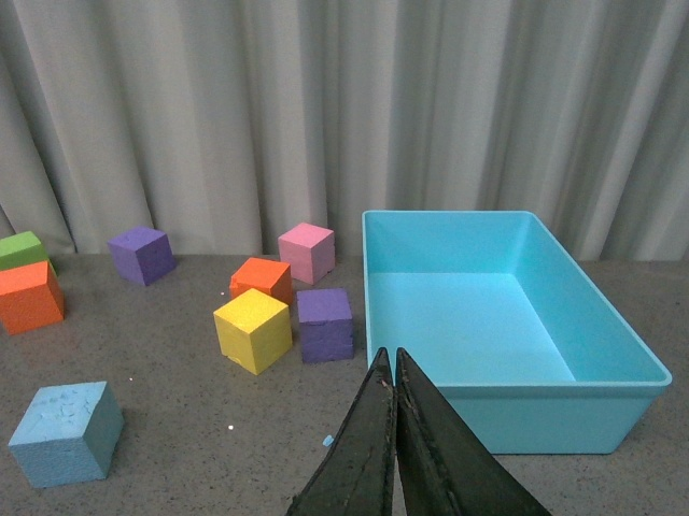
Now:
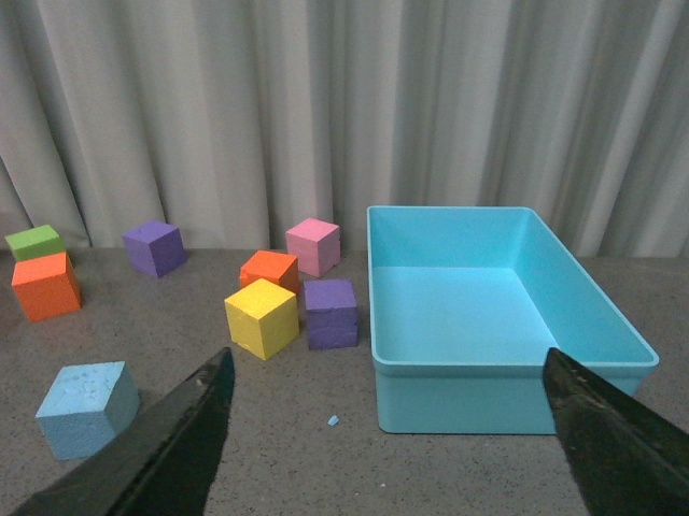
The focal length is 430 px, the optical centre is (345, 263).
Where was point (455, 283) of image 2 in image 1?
[454, 290]
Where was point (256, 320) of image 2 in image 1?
[247, 334]
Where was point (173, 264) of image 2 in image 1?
[162, 272]
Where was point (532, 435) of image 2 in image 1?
[536, 455]
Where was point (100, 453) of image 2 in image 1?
on the gripper
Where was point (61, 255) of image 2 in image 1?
[43, 264]
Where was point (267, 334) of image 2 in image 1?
[258, 348]
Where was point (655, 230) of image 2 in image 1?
[657, 233]
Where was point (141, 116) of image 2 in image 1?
[126, 118]
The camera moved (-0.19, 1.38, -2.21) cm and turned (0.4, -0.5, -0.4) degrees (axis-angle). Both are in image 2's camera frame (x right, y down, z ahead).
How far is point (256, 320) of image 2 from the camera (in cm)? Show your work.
Match in image 1: (247, 334)
Lens distortion: small
Corrected for the turn = (247, 334) rotated by (-0.4, 0.5, 0.4) degrees = (250, 336)
Parallax in y = 336 - 320 = 16 px
Pixels from centre = 336 - 263 = 73 px
Depth = (focal length * move down - pixels from centre * move ahead) / parallax = (430 * 1.38 - 73 * (-2.21)) / 16 = (593.4 - (-161.33)) / 16 = 754.73 / 16 = 47.2 cm
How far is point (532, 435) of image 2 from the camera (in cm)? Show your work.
Match in image 1: (536, 455)
Lens distortion: small
Corrected for the turn = (536, 455) rotated by (-0.4, 0.5, 0.4) degrees = (540, 461)
Parallax in y = 461 - 435 = 26 px
Pixels from centre = 461 - 263 = 198 px
Depth = (focal length * move down - pixels from centre * move ahead) / parallax = (430 * 1.38 - 198 * (-2.21)) / 26 = (593.4 - (-437.58)) / 26 = 1030.98 / 26 = 39.7 cm
